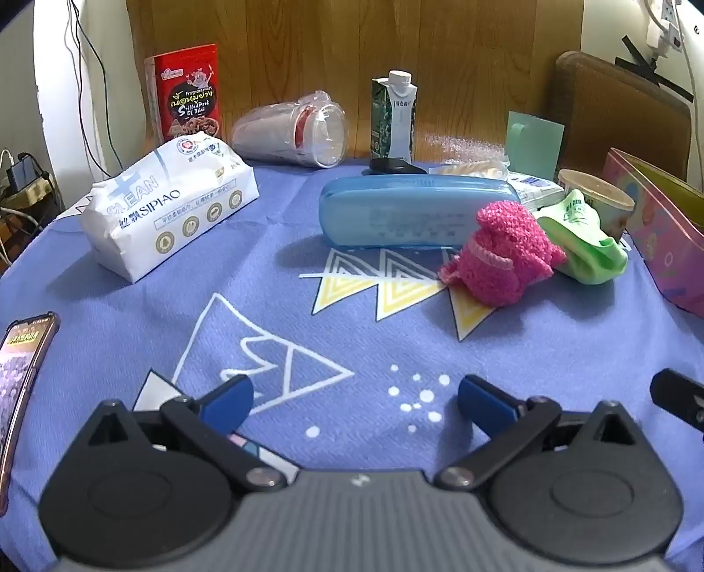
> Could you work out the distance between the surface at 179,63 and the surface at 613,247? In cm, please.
46.9 centimeters
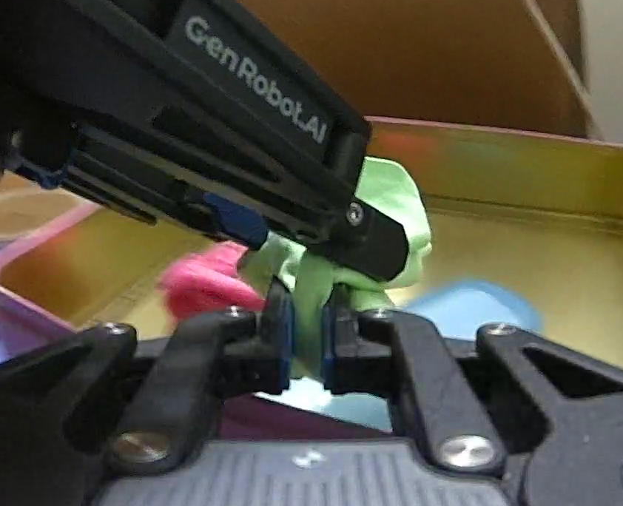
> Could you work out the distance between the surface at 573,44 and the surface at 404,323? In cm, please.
45.3 centimeters
